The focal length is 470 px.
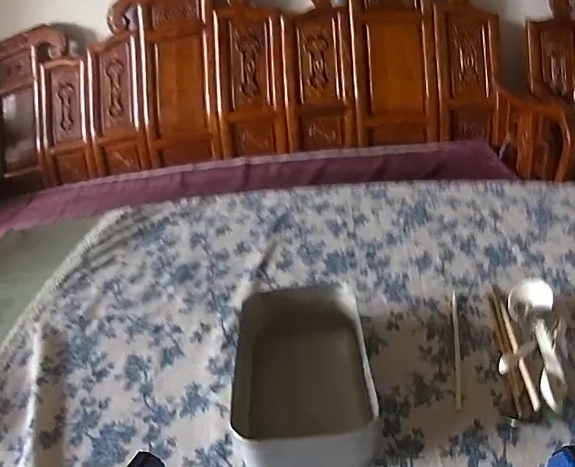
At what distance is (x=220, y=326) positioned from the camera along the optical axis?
1.808 ft

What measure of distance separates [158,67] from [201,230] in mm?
959

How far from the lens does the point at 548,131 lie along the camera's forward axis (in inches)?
39.83

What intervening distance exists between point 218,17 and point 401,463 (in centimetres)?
146.0

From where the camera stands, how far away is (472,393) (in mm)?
403

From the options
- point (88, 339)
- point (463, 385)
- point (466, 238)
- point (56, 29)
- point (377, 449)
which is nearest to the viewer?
point (377, 449)

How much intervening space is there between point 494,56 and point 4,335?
59.10 inches

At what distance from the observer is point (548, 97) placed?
49.25 inches

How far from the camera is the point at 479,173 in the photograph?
1.182 m

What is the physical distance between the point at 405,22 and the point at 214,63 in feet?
2.047

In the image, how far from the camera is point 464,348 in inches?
18.10

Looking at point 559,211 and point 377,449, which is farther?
point 559,211

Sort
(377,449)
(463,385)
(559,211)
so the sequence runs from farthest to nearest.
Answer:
(559,211) > (463,385) > (377,449)

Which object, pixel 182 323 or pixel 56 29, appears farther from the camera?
pixel 56 29

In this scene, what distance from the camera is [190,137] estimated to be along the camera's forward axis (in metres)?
1.542

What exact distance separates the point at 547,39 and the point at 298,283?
1.318 metres

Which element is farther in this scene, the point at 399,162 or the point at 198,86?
the point at 198,86

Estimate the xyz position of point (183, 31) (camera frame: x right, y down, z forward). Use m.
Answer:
(-0.365, -0.691, 1.459)

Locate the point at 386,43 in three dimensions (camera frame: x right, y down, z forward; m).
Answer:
(0.291, -0.620, 1.395)

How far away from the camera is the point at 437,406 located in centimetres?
39.5

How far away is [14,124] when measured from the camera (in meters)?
1.618

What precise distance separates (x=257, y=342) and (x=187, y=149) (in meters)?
1.164

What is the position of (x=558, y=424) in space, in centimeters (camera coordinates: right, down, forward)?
(24.7, 16.8, 34.9)
